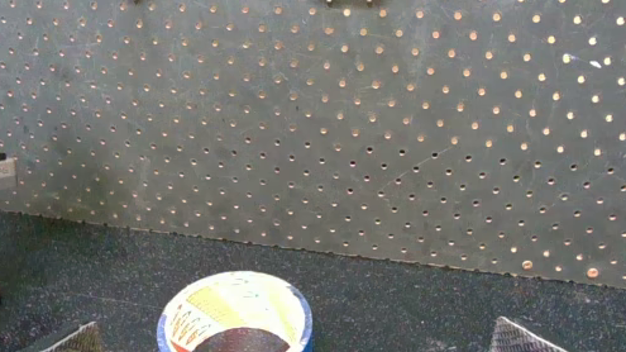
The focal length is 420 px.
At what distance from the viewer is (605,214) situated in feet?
1.087

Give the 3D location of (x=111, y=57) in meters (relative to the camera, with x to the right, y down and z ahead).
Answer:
(-0.172, -0.101, 0.351)

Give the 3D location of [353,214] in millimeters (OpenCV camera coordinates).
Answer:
(35, 35, 368)

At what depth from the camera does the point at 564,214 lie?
0.336 m

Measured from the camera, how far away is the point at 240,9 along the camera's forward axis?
0.319 meters

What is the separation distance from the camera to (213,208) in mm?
391

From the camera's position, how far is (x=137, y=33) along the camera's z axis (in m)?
0.340

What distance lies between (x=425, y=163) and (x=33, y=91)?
1.176 ft

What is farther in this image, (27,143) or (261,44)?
(27,143)

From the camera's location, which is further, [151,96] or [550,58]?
[151,96]

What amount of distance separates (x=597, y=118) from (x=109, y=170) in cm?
41.4

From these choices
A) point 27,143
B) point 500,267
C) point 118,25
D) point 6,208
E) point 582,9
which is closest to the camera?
point 582,9

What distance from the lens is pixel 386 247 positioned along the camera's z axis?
37.5 centimetres

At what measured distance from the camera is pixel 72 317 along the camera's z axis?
11.98 inches

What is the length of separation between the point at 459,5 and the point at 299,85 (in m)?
0.127

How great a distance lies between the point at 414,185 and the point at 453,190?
32 mm

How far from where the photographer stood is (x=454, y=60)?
1.008ft

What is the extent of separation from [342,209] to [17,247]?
0.311 m

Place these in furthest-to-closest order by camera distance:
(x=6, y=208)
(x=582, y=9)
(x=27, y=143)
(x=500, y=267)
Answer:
(x=6, y=208) → (x=27, y=143) → (x=500, y=267) → (x=582, y=9)

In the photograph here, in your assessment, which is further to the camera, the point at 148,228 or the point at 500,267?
the point at 148,228

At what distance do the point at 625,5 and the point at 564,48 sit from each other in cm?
3.9

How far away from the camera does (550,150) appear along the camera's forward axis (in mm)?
320

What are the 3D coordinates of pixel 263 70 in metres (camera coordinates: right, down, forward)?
(-0.040, -0.084, 0.334)
